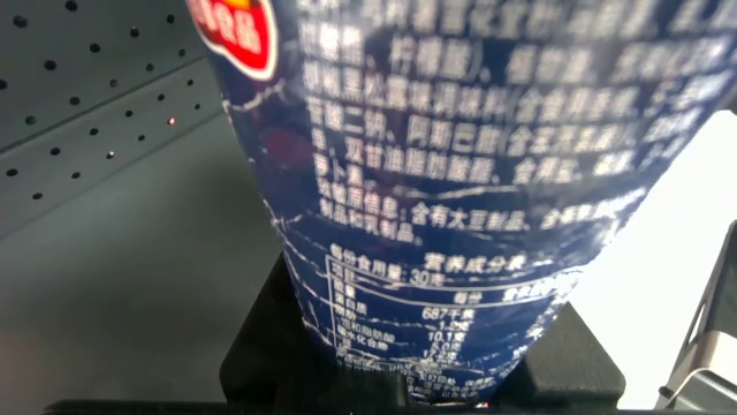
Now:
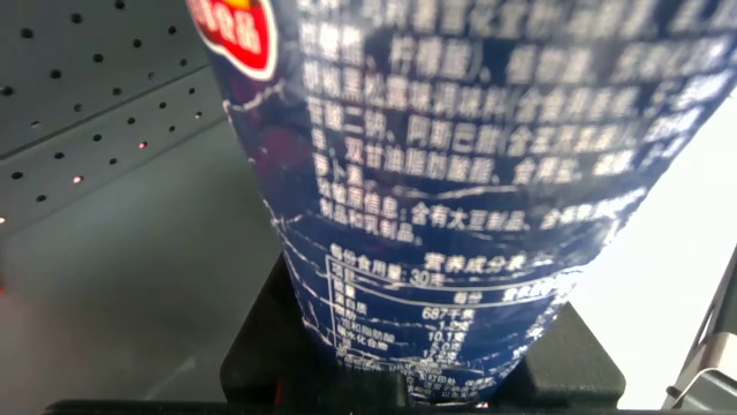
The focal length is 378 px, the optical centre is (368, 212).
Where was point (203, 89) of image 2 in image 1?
[201, 80]
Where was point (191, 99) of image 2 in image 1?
[190, 91]
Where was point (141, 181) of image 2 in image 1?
[138, 175]
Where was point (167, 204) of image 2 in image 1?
[166, 200]
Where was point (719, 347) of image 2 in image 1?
[710, 346]
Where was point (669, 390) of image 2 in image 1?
[662, 390]
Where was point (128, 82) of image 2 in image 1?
[125, 74]
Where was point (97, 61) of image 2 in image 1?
[93, 51]
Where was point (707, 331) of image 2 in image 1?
[698, 330]
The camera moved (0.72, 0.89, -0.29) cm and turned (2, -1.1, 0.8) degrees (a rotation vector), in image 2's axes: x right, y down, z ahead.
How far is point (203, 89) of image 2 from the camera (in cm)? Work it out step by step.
Same point in image 1: (201, 80)
Lens distortion: small
Corrected for the turn = (201, 80) rotated by (-2, 1.1, -0.8) degrees = (210, 98)
Shift in y = 98 - 89 = 9 px, too small to triangulate
Depth: about 30.2 cm
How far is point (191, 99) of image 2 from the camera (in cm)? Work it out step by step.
Same point in image 1: (190, 91)
Lens distortion: small
Corrected for the turn = (190, 91) rotated by (-2, 1.1, -0.8) degrees = (199, 109)
Shift in y = 109 - 99 = 10 px
Pixels from centre = 109 - 212 = -103 px
Depth = (focal length * move down - pixels from centre * move ahead) / shift = (378 * 0.89 - (-103) * (-0.29)) / 10 = (336.42 - 29.87) / 10 = 306.55 / 10 = 30.7 cm
